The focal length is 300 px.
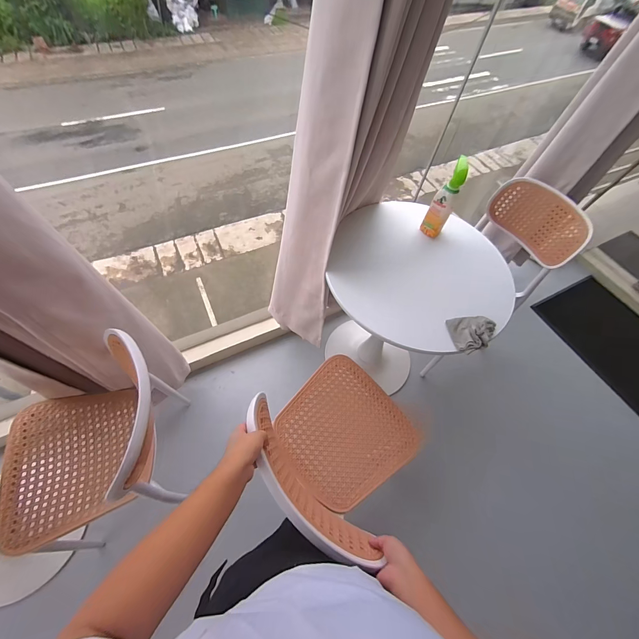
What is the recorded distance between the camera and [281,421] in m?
0.832

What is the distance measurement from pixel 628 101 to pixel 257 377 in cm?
162.9

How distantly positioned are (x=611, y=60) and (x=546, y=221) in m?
0.485

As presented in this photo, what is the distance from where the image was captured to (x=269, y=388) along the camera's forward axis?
1390 mm

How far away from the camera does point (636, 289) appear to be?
174.9 centimetres

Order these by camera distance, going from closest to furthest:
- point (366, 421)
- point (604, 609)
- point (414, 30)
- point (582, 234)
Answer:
1. point (414, 30)
2. point (366, 421)
3. point (582, 234)
4. point (604, 609)

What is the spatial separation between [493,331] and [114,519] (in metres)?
1.350

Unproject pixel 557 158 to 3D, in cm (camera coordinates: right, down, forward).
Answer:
(90.2, -60.9, 113.8)

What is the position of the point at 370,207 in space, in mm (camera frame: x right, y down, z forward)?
(177, -385, 1035)

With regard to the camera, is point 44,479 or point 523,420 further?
point 523,420

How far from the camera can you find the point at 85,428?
835 millimetres

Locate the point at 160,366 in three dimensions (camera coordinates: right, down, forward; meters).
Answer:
(-0.525, 0.155, 0.995)

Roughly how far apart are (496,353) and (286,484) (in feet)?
4.188

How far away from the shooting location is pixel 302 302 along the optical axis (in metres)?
1.075

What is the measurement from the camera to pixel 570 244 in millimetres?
1007

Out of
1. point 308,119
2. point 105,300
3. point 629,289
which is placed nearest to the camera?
point 308,119

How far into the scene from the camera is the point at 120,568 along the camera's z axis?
0.310 m

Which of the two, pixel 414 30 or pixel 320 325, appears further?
pixel 320 325

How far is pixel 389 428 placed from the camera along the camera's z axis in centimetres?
88.2

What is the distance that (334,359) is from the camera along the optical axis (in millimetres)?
958

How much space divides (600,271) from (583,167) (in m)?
1.083

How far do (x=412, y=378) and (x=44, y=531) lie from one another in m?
1.310

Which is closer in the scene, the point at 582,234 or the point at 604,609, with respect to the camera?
the point at 582,234
